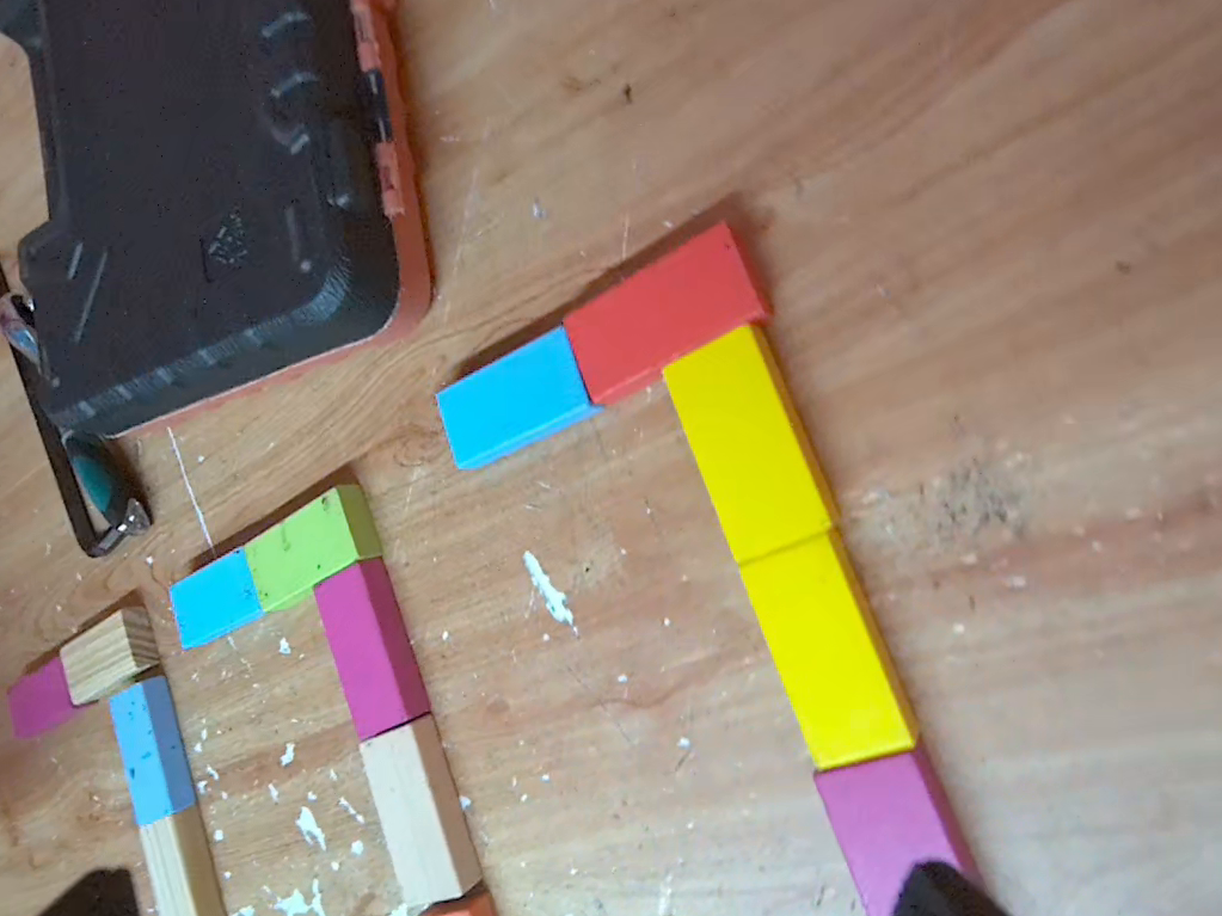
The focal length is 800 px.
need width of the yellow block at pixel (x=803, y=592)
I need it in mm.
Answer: About 29 mm
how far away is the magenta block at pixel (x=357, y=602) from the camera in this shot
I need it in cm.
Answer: About 32.1 cm
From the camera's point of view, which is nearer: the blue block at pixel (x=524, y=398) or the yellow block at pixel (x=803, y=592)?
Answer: The yellow block
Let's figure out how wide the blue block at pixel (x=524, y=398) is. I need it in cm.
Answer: About 3.0 cm
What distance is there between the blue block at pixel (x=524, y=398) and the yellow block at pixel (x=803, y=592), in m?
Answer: About 0.108 m
